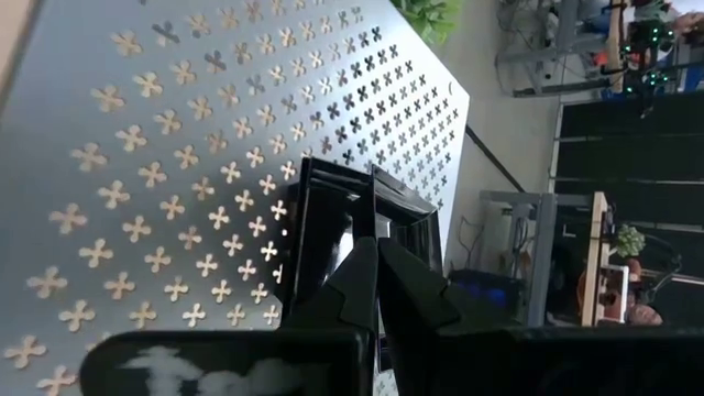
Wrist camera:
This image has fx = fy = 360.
The Euclidean distance from pixel (541, 296) to the shelf at pixel (165, 143) measures 8.2 ft.
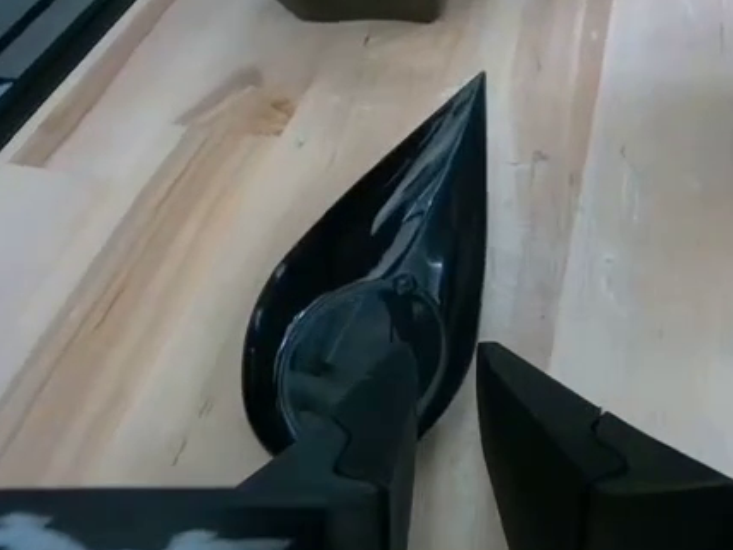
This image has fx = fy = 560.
The Euclidean distance from pixel (14, 343) to the teardrop plate at pixel (372, 290) measures 0.3 ft.
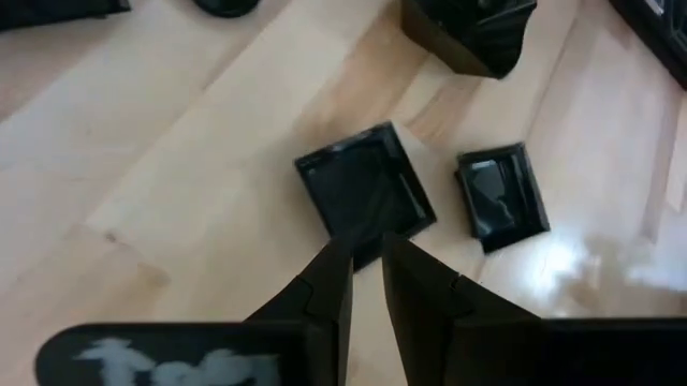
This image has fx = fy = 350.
The Euclidean distance from pixel (186, 15) to pixel (468, 152) measures 0.6 ft.
